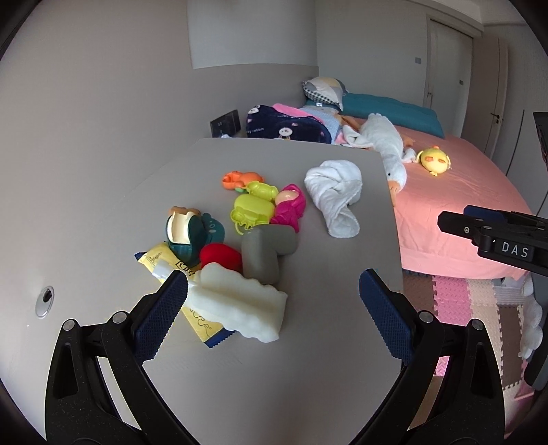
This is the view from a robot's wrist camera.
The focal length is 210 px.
Tell me the distance between the white foam block located at [240, 308] and the spot at pixel [277, 187]. A rough figure will do. Don't use digits. Answer: twenty-three centimetres
From the spot at pixel [111, 201], how far is the spot at pixel [371, 130]? A rough figure will do. Don't use digits. Answer: one hundred twenty centimetres
What's the distance from my viewpoint to the white foam block located at [240, 308]? A rough figure will do. Don't use digits. Answer: fifteen centimetres
the spot at pixel [111, 201] vs the spot at pixel [241, 363], which is further away Answer: the spot at pixel [111, 201]
How long would a straight line from the spot at pixel [318, 207] to the spot at pixel [239, 130] be? A rough figure will do. Don't use digits. Answer: sixty-one centimetres
